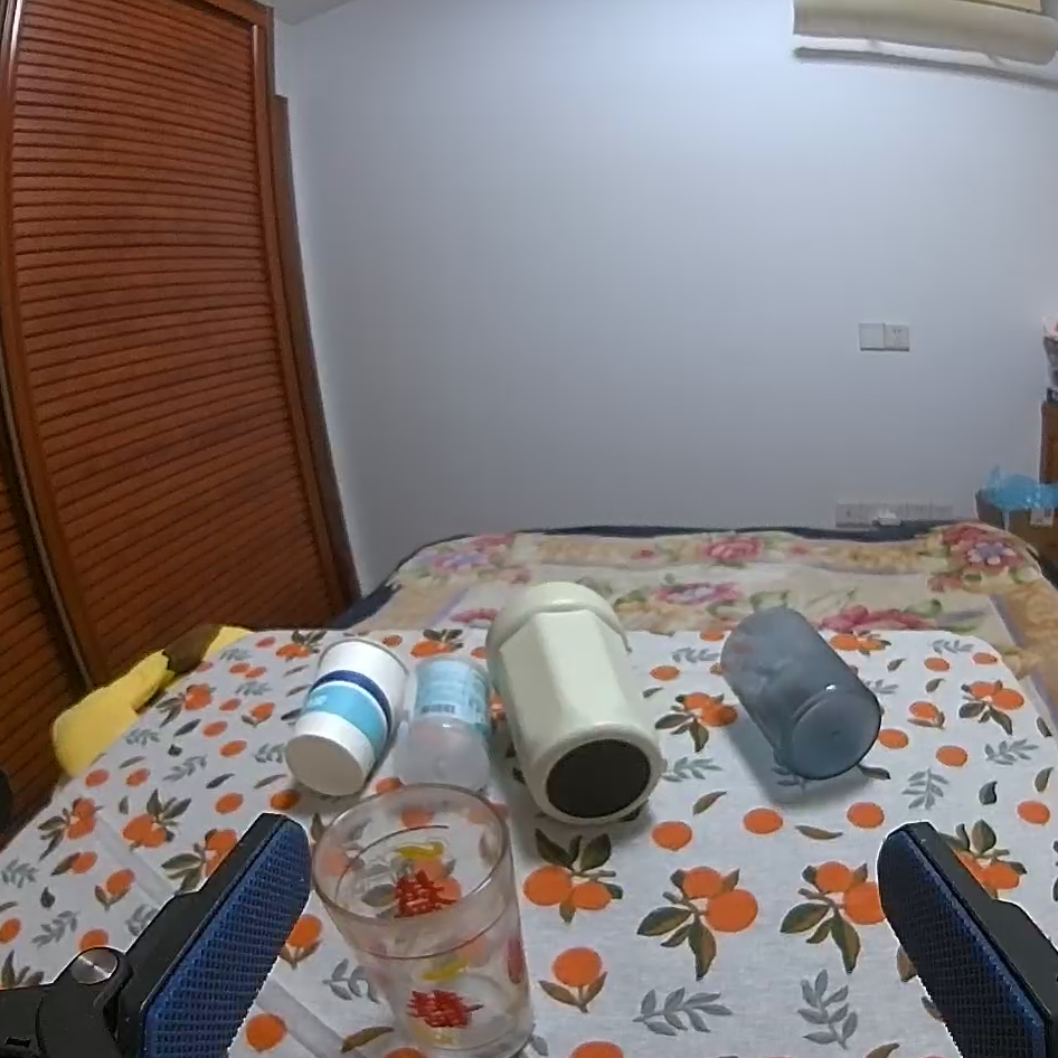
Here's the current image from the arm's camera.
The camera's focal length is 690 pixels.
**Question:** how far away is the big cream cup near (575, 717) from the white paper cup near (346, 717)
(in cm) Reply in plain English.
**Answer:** It comes to 15 centimeters.

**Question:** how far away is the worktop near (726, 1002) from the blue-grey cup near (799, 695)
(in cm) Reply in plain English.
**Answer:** It comes to 17 centimeters.

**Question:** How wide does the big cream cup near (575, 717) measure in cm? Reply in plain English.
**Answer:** Probably around 7 centimeters.

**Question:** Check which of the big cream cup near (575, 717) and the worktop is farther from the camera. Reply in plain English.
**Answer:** That's the big cream cup.

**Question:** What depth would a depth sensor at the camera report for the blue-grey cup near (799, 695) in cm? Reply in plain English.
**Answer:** Its depth is about 36 centimeters.

